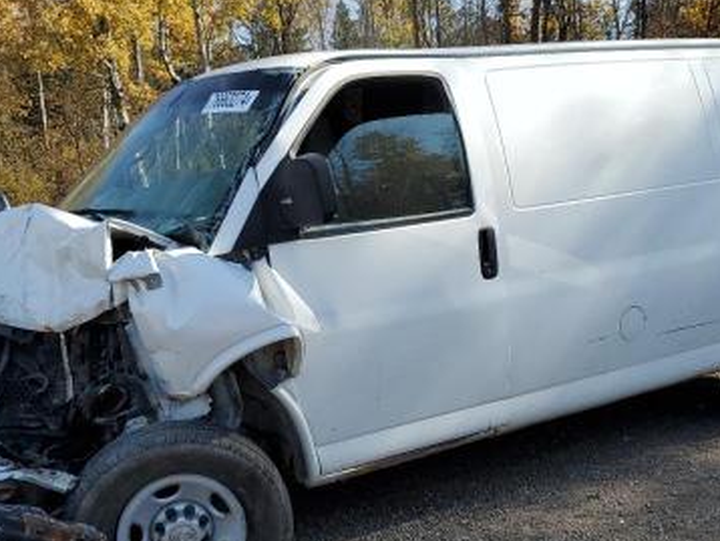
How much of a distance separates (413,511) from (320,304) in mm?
1366

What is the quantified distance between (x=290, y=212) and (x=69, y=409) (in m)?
1.18

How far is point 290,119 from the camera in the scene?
4.51 metres

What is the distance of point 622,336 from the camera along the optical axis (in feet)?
17.6

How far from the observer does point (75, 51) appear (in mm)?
26163

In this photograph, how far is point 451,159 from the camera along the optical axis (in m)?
4.86

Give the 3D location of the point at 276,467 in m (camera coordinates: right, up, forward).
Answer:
(-0.37, -0.87, 4.56)

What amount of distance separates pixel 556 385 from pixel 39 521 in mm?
2549

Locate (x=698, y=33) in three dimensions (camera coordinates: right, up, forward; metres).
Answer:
(8.98, 6.28, 27.72)

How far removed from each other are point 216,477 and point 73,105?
35607mm

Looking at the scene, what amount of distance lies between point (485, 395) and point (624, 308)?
3.21 ft

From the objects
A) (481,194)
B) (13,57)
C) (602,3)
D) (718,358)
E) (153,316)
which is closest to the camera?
(153,316)

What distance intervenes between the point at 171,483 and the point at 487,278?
5.74 ft

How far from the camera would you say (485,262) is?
192 inches

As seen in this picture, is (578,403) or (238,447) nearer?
(238,447)

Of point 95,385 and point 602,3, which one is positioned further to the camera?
point 602,3

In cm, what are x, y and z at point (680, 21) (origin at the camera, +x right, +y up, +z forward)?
(885, 686, 2889)

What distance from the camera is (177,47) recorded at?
35.8 metres

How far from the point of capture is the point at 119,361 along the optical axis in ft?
13.8

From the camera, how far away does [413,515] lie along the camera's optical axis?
5.10 meters

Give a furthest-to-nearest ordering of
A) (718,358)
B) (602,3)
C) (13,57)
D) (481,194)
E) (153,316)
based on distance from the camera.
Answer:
(602,3), (13,57), (718,358), (481,194), (153,316)

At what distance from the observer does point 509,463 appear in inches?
227

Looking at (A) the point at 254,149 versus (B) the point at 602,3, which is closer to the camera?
(A) the point at 254,149
